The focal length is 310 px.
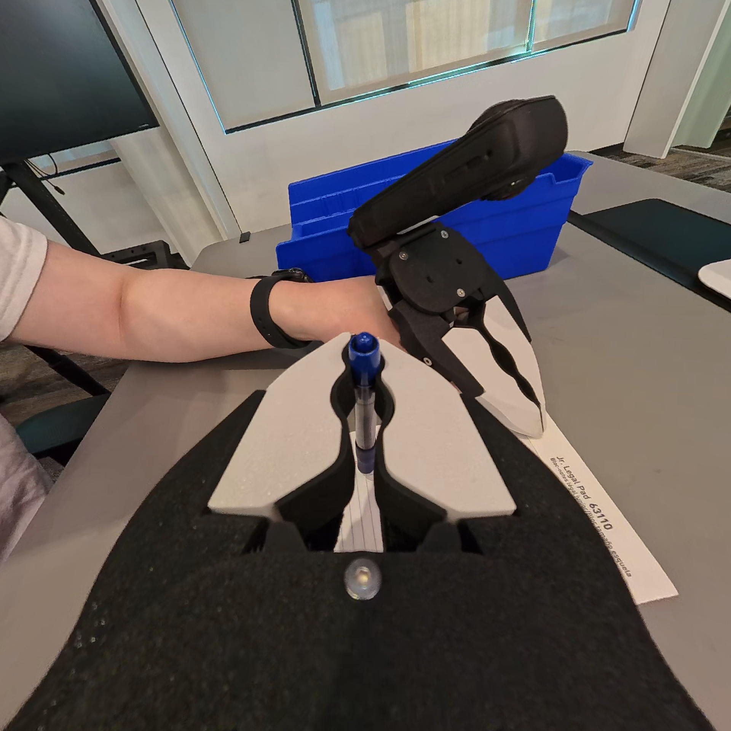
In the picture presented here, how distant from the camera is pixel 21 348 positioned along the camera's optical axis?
213.9 cm

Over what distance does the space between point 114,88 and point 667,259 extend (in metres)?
1.67

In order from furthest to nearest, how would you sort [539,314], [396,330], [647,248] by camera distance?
1. [647,248]
2. [539,314]
3. [396,330]

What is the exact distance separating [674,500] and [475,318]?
0.14 meters

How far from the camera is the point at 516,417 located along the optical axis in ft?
0.61

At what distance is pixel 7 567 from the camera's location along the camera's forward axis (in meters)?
0.21

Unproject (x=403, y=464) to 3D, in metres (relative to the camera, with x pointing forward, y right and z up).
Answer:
(0.072, 0.009, -0.023)

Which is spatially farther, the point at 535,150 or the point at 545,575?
the point at 535,150

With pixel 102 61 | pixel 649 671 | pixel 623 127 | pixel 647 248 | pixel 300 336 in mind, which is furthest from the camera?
pixel 623 127

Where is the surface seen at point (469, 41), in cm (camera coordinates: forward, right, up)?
(212.4, 72.1, 224.2)

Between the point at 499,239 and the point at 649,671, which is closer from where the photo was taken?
the point at 649,671

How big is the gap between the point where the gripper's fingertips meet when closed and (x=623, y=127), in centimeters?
375.9

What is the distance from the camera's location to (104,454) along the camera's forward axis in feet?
0.89

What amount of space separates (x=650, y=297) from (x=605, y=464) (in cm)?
18.9

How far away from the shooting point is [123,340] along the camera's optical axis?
30.8cm

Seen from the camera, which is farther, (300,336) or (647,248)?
(647,248)

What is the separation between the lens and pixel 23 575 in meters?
0.21

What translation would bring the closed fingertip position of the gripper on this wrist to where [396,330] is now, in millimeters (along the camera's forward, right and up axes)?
(67, 22, 14)

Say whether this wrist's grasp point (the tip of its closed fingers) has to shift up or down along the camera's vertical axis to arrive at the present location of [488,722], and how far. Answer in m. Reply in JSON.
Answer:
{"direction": "down", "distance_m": 0.053}

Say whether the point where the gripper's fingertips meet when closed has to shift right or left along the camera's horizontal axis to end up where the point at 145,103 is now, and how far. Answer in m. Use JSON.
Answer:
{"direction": "left", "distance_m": 0.808}

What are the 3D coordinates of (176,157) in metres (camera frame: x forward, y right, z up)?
(2.101, -1.295, 1.428)

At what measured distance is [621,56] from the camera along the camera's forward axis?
2.24 metres

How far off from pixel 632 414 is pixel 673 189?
40.8 cm

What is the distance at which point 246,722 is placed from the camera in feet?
0.12

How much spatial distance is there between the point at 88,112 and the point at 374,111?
5.995 feet

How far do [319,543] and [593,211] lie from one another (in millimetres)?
507

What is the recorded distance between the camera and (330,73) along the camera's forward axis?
2133 mm
